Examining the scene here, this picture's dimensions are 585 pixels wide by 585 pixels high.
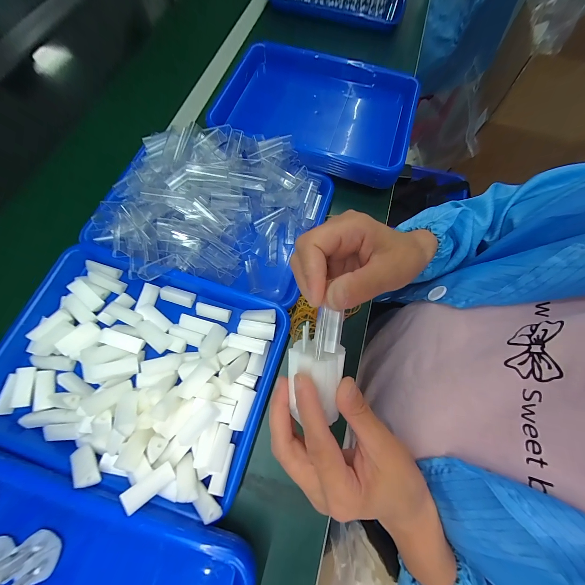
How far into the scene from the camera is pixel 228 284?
0.369 m

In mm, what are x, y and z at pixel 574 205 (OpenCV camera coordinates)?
(235, -72, 209)

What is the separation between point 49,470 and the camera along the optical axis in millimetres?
265

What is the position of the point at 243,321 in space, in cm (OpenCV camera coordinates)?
(-6.3, 3.7, 32.2)

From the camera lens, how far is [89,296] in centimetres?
33.8

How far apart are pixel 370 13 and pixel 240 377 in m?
0.848

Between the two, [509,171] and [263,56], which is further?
[509,171]

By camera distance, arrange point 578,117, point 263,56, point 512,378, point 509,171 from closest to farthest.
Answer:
point 512,378, point 263,56, point 578,117, point 509,171

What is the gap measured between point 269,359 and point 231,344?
5.2cm

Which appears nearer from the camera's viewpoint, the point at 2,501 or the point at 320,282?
the point at 320,282

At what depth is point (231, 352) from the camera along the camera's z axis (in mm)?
309

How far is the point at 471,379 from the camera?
204 millimetres

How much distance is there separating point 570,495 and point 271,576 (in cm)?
32.7

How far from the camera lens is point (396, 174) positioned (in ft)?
1.296

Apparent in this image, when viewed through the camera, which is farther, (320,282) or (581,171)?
(581,171)

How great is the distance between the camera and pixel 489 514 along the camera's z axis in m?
0.164

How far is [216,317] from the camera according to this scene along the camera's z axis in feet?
1.130

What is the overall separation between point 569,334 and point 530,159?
1.010m

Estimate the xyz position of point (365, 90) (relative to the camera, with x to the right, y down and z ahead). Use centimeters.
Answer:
(14.2, -39.1, 48.5)

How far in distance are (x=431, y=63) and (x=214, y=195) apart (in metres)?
1.193

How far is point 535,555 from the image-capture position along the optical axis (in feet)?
0.473

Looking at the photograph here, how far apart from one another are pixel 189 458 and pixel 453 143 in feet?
4.193

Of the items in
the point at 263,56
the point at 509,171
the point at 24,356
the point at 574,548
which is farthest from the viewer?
the point at 509,171
